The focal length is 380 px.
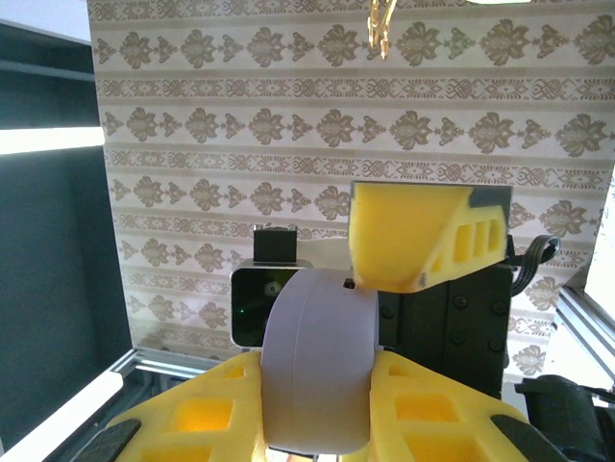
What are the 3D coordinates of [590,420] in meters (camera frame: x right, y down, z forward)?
(0.282, 0.191, 0.374)

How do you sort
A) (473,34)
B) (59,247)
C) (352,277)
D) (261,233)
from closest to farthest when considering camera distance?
(352,277) < (261,233) < (473,34) < (59,247)

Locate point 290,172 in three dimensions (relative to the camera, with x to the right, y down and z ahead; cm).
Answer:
(-3.9, -11.4, 74.0)

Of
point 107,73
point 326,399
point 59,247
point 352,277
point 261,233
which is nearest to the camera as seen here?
point 326,399

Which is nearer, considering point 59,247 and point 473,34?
point 473,34

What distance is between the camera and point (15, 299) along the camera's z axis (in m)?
2.278

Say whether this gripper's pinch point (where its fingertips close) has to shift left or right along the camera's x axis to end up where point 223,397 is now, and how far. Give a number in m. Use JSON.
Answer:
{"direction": "left", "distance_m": 0.018}

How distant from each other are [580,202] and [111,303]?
9.877ft

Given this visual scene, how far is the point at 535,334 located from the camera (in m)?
0.707

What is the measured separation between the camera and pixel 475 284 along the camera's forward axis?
0.508 feet

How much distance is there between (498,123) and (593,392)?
421 millimetres

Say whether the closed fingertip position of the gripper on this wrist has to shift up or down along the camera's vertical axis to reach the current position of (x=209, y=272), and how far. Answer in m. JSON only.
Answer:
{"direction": "down", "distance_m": 0.059}

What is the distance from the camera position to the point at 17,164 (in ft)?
7.274

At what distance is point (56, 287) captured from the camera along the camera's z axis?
2529mm

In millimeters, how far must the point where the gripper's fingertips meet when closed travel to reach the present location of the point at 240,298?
96

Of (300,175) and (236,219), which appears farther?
(236,219)

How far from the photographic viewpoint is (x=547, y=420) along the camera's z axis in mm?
381

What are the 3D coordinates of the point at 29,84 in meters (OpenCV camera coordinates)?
(-1.703, -0.886, 2.248)

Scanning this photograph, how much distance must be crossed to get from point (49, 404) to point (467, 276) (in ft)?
10.680

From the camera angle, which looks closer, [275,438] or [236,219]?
[275,438]

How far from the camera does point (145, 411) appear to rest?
66 mm

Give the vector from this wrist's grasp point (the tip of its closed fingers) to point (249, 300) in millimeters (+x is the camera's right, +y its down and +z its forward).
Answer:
(-31, -2, 89)

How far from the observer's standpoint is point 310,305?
0.095 meters

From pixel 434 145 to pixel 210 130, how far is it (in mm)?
434

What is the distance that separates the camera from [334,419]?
0.084 meters

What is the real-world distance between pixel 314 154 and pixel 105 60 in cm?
48.0

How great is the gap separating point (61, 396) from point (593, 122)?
330.1 centimetres
